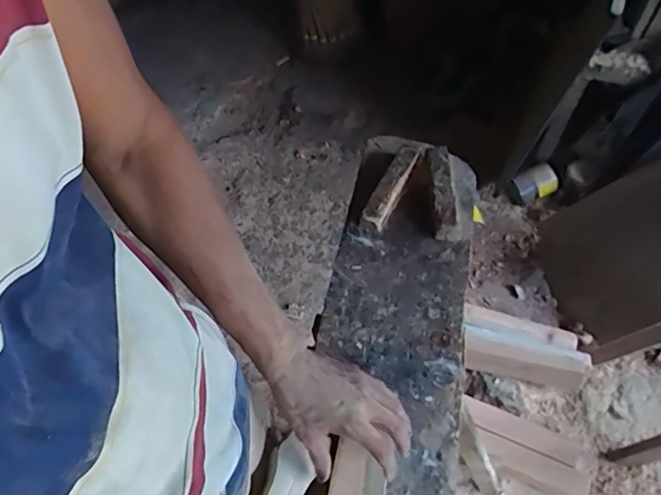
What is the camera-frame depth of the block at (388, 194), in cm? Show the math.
Edges: (412, 146), (368, 229)
True size across the line of sight ≈ 16.9 cm
Size in pixels = √((412 - 368)² + (229 - 146)²) = 94 px
Focal length ≈ 530 px
Depth = focal length × true size / size in pixels = 530 × 16.9 / 94 = 95.3 cm
